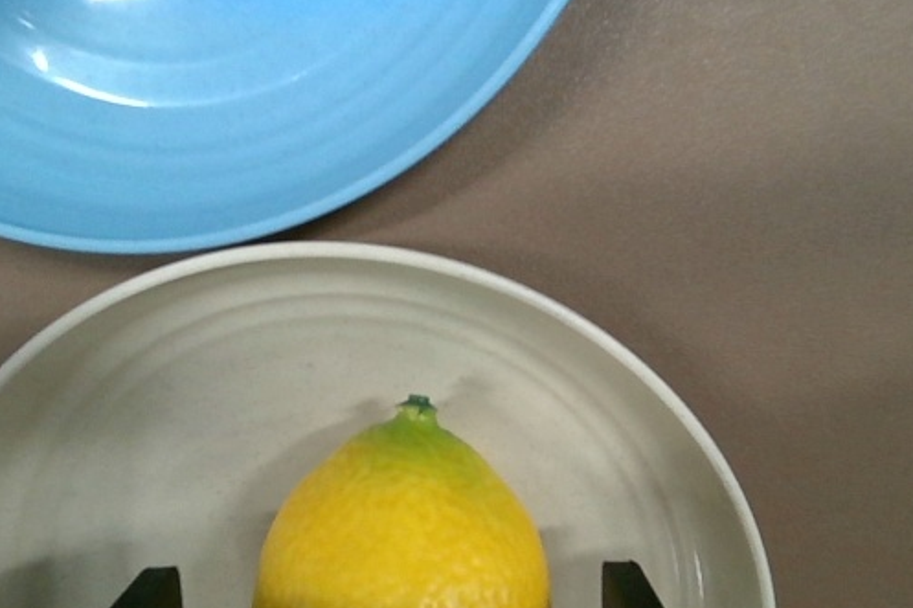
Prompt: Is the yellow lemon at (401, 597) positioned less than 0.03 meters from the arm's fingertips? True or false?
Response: false

